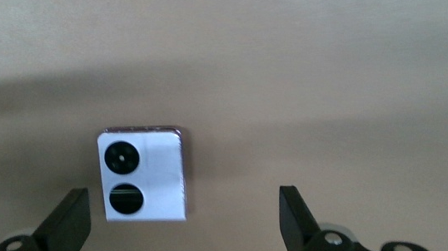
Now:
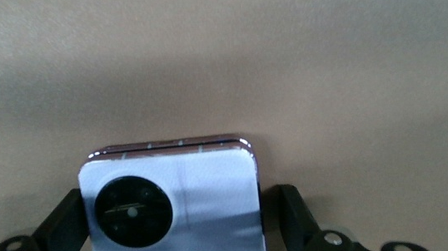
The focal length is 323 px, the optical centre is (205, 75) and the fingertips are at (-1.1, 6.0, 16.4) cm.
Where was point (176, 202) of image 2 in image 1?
[141, 154]
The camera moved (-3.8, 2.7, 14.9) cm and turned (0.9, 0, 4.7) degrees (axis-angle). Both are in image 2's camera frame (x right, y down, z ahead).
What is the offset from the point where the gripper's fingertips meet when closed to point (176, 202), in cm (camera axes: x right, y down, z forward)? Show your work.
Match in image 1: (141, 154)
Lens distortion: small
Without the rotation = (141, 154) rotated by (-0.9, 0, -4.7) degrees = (148, 164)
Shift in y = 164 - 202 = -38 px
Pixels from centre = 164 - 75 = 89 px
Depth = (focal length × move down - pixels from centre × move ahead) / shift = (323 × 2.7 - 89 × 14.9) / (-38) = (872.1 - 1326.1) / (-38) = -454 / (-38) = 11.9 cm
Right of the camera = (x - centre x) × depth / focal length = (176 - 205) × 11.9 / 323 = -1.1 cm
Down from the camera = (y - centre y) × depth / focal length = (202 - 75) × 11.9 / 323 = 4.7 cm
From the fingertips = (right, down, depth) - fingertips = (-1.1, 4.7, 11.9) - (-1.1, 6.0, 16.4) = (0.0, -1.3, -4.5) cm
Between the fingers? maybe
